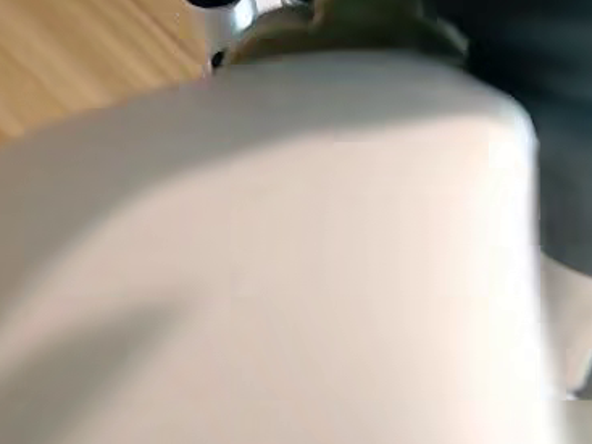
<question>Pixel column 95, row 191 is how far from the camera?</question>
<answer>6.5cm from the camera.</answer>
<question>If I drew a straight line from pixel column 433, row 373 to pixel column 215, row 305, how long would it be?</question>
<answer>Best guess: 2.3cm.</answer>
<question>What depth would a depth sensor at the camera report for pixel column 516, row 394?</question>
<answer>Depth: 5.8cm.</answer>
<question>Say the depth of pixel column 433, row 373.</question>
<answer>4.2cm from the camera.</answer>
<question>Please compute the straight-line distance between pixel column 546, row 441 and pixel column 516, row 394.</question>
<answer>It comes to 0.9cm.</answer>
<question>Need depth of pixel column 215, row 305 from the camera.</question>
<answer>Estimated at 5.3cm.</answer>
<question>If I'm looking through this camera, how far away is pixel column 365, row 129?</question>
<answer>Close to 6.2cm.</answer>
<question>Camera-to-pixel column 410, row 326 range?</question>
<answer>Pixel column 410, row 326 sits about 4.4cm away.</answer>
